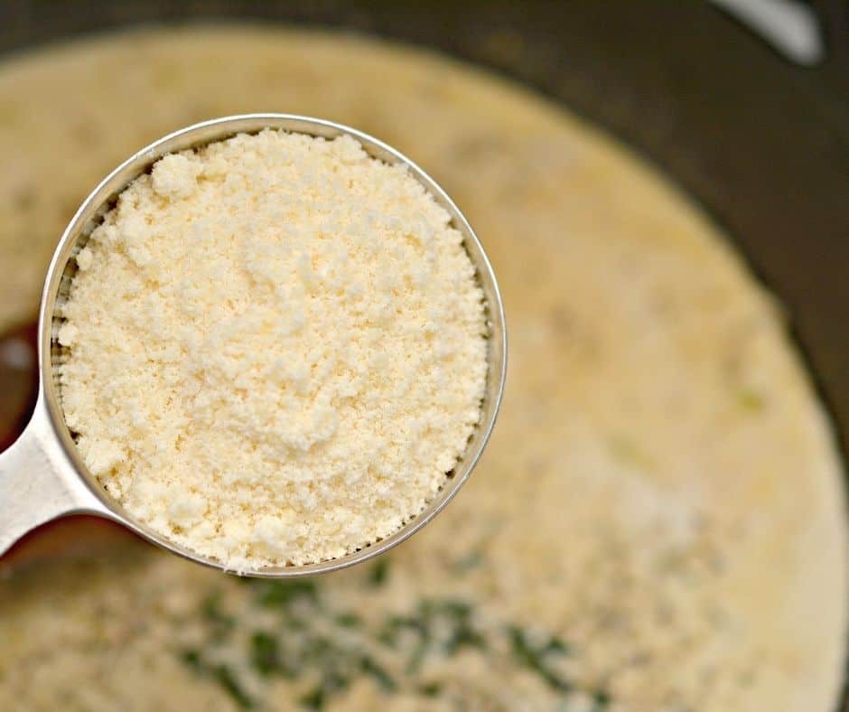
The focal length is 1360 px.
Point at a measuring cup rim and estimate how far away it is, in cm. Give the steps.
Location: (219, 135)
Edge pixels: (70, 221), (489, 431)
Size in pixels = sqrt((489 - 70)**2 + (431 - 221)**2) = 469 px
Physical size ~ 6.3 cm
Depth = focal length * physical size / size in pixels = 1360 * 6.3 / 469 = 18.3 cm
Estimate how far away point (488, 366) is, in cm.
18.8
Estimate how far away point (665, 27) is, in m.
0.273
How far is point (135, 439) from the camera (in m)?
0.176
